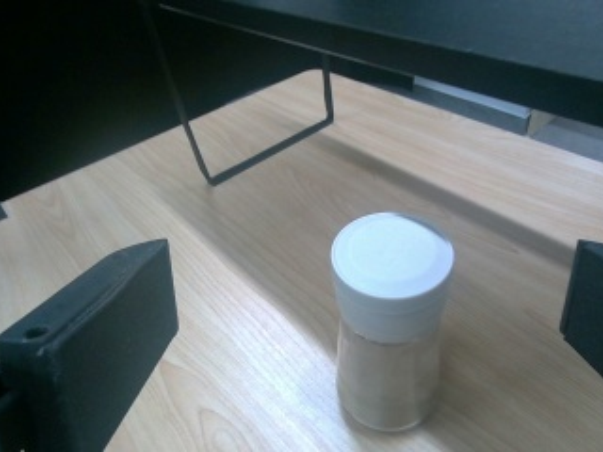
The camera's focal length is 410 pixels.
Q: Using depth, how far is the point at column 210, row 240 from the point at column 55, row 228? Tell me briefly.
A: Straight line: 20.4 centimetres.
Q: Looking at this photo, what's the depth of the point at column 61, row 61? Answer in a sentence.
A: That's 87.9 centimetres.
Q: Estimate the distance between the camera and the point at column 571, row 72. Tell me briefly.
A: 16.2 centimetres or so.
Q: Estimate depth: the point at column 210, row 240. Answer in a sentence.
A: Its depth is about 47.6 centimetres.
